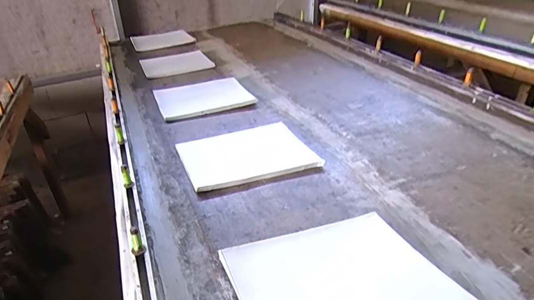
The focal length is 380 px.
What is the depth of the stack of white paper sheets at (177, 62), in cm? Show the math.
Endpoints: (142, 70), (210, 59)
Physical size ≈ 26.7 cm
Size in pixels = √((210 − 142)² + (70 − 59)²) = 69 px
Depth = focal length × physical size / size in pixels = 380 × 26.7 / 69 = 147.0 cm
